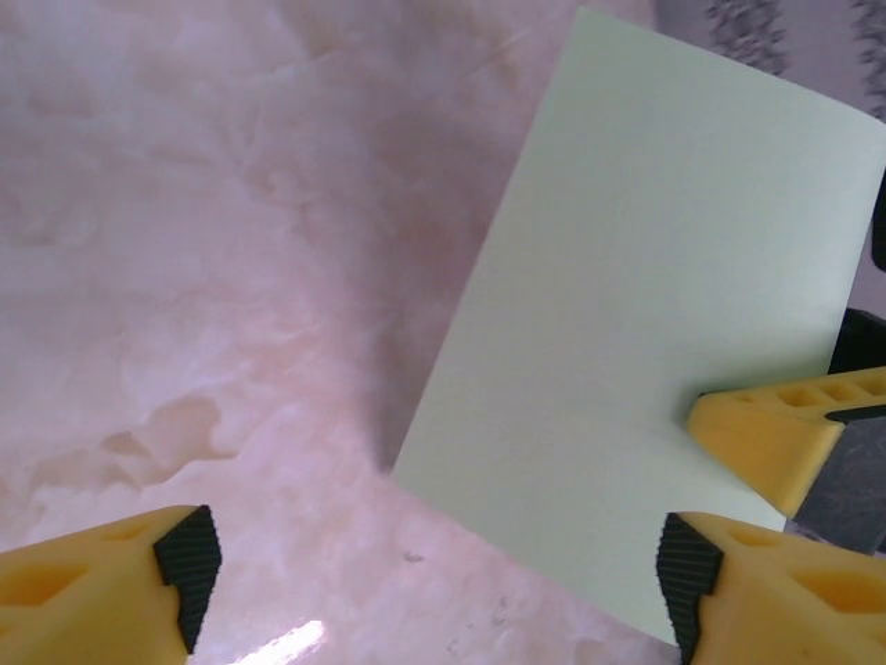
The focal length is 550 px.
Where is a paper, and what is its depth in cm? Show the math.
Pixel: (669, 256)
Edges: (555, 580), (758, 72)
Size in pixels = √((758 − 555)² + (580 − 72)²) = 547 px
Actual size ≈ 19.0 cm
Depth = focal length × actual size / size in pixels = 550 × 19.0 / 547 = 19.1 cm
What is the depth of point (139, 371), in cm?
18.6
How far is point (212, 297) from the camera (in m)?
0.207
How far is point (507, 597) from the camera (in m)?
0.309
